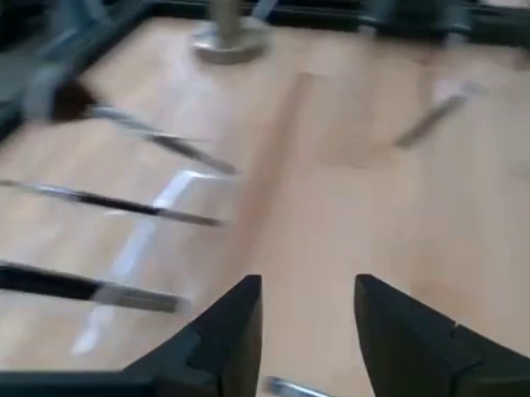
Input: In a sideways sweep starting at the far right edge of the camera view, does the gripper line up with the thin brush at <89, 198> after or before its current spot?
Output: after
Input: With respect to the thin brush at <89, 198>, does a leftward slide of the gripper in the camera image move it toward it or away from it?
Output: toward it
Input: To tap the makeup brush at <62, 100> on the edge nearest to the gripper, which edge should the gripper aim for, left or right as seen by the camera?
Output: right
Input: Suppose you list the objects from nearest to farthest relative to the camera. Is the makeup brush at <62, 100> listed earlier than the thin brush at <89, 198>?
Output: yes
Input: Would you disagree or agree that, from the camera's view, the makeup brush at <62, 100> is not on the gripper's right?
Output: agree
Input: Cropping slivers off the image's upper edge, which object is lost sooner, the thin brush at <89, 198> or the makeup brush at <62, 100>?
Output: the makeup brush
